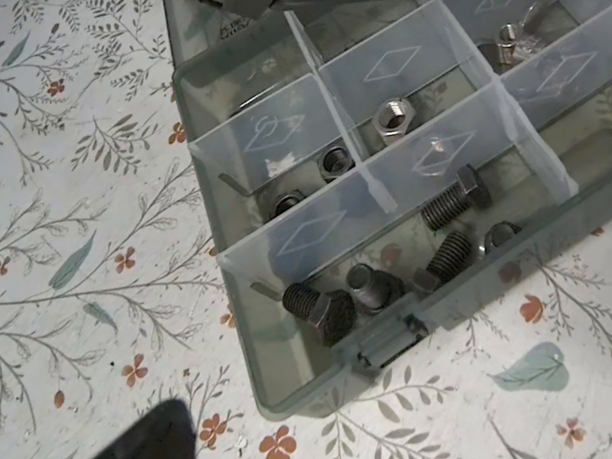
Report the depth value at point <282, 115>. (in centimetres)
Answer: About 30.9 centimetres.
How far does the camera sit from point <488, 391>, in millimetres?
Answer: About 256 millimetres.
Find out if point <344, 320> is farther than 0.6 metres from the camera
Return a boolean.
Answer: False
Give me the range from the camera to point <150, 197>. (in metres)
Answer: About 0.391 metres.
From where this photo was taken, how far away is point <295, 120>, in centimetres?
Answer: About 31.5 centimetres.
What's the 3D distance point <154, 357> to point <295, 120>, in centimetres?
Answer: About 13.4 centimetres.
